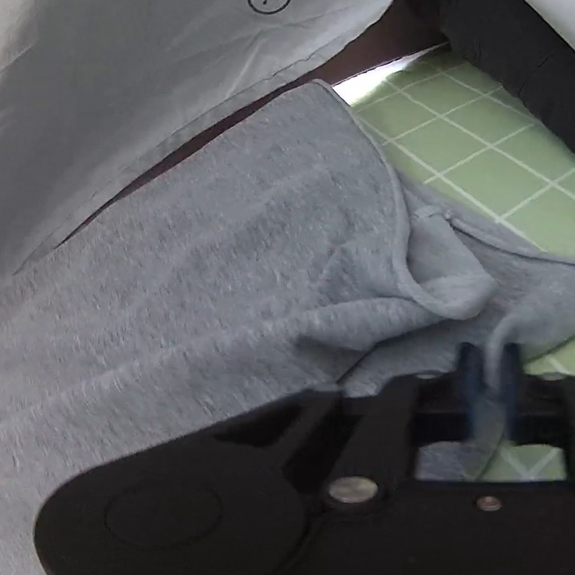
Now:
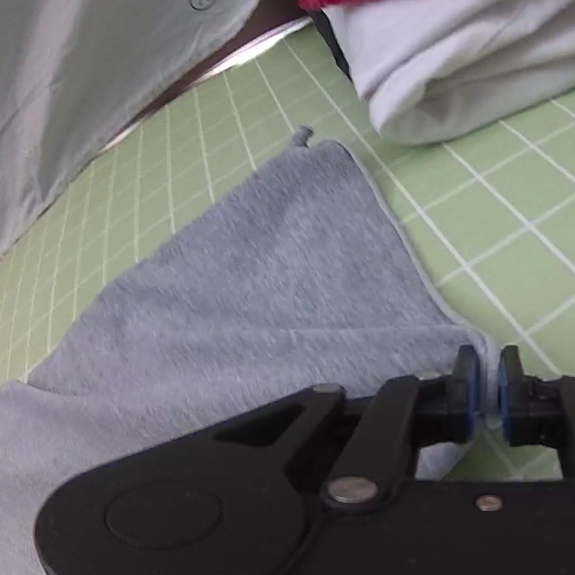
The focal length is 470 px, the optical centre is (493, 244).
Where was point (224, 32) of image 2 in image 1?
[302, 58]
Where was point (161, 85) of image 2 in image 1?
[179, 138]
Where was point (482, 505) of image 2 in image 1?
on the gripper
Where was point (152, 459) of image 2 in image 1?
on the gripper
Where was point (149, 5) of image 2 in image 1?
out of view
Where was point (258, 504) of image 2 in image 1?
on the gripper
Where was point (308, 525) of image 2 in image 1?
on the gripper
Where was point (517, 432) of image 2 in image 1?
on the gripper
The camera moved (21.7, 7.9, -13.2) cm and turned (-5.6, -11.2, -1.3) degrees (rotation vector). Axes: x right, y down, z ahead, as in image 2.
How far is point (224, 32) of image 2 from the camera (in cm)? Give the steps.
Match in image 1: (302, 58)
Lens distortion: too large to triangulate
Depth by eye ≈ 39.7 cm
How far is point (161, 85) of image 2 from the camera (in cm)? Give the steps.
Match in image 1: (179, 138)
Lens distortion: too large to triangulate
Depth by eye ≈ 39.2 cm
